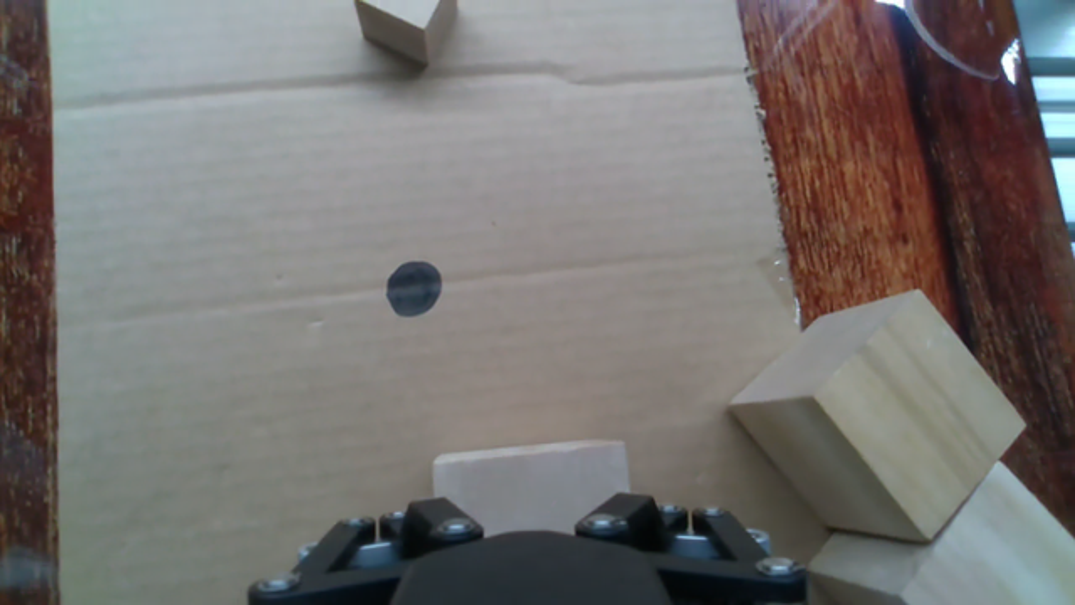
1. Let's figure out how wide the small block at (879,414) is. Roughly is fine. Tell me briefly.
Close to 0.08 m.
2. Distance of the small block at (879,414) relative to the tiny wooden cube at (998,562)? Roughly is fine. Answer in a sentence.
It's about 0.06 m.
